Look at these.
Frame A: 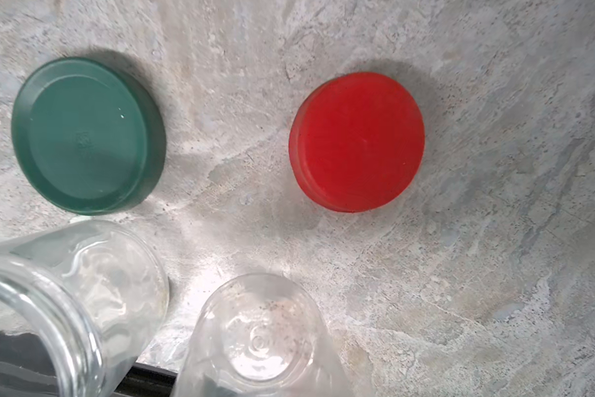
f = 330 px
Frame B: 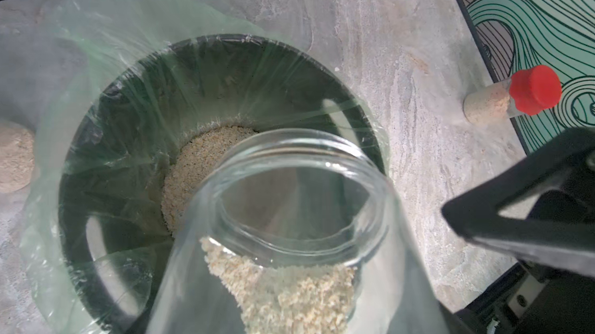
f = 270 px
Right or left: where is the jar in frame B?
right

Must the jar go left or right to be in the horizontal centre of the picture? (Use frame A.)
right

